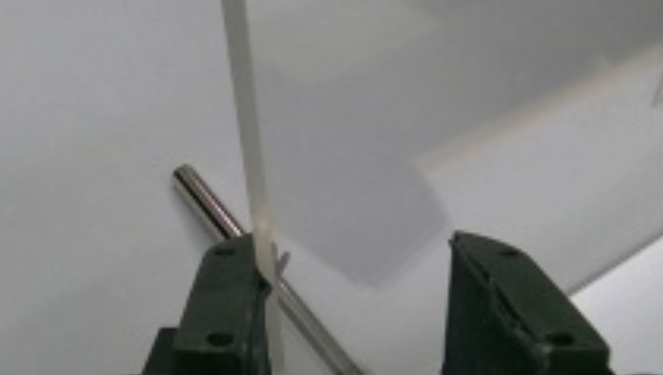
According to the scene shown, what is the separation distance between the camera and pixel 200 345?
0.238 feet

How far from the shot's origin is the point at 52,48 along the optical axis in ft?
0.610

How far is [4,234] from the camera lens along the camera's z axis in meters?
0.151

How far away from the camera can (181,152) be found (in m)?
0.175

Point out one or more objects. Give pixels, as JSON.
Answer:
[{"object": "panel", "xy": [235, 64]}, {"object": "slim silver metal pin", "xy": [276, 291]}]

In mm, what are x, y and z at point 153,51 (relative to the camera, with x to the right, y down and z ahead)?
(-50, -38, 192)

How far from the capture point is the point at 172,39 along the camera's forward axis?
196 millimetres

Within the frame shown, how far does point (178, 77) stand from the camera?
18.9 centimetres

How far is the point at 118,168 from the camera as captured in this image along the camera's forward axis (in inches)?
6.61

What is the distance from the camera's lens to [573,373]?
73 millimetres
